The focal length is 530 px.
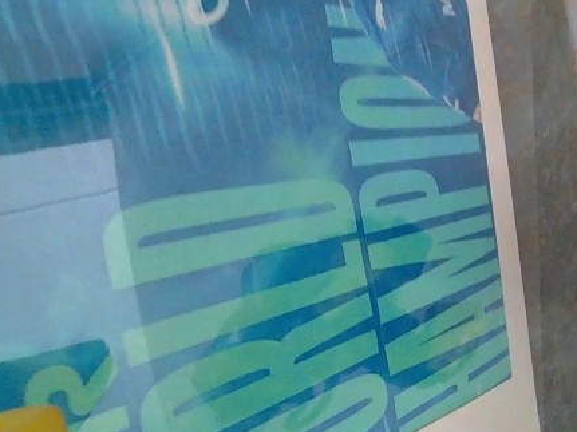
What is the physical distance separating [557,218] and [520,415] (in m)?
0.139

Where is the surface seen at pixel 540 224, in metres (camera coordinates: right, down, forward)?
(0.163, 0.005, 0.330)

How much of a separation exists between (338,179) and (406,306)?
67 millimetres

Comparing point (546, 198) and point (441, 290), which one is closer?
point (441, 290)

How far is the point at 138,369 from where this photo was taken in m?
0.151

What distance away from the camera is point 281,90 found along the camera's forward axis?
0.653 ft

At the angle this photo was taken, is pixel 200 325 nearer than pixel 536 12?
Yes

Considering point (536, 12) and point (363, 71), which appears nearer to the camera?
point (363, 71)

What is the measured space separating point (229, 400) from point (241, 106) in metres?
0.099

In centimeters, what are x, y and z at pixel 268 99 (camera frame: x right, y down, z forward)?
(-0.7, -4.2, 19.4)

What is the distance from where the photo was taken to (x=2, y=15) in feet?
0.456

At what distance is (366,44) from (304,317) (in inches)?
4.86

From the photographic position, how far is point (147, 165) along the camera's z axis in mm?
161

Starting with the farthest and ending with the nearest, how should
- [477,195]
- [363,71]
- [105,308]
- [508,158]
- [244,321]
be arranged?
1. [508,158]
2. [477,195]
3. [363,71]
4. [244,321]
5. [105,308]

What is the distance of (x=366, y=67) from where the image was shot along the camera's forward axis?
23.2cm

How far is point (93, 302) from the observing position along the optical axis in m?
0.145

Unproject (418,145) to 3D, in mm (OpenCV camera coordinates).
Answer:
(62, -34, 251)

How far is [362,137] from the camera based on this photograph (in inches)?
8.86

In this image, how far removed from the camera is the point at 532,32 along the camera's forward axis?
0.354 meters

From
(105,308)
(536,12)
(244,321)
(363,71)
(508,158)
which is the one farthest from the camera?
(536,12)

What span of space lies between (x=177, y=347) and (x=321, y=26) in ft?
0.455

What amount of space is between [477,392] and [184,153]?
19.3 cm

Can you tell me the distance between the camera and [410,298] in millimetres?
234
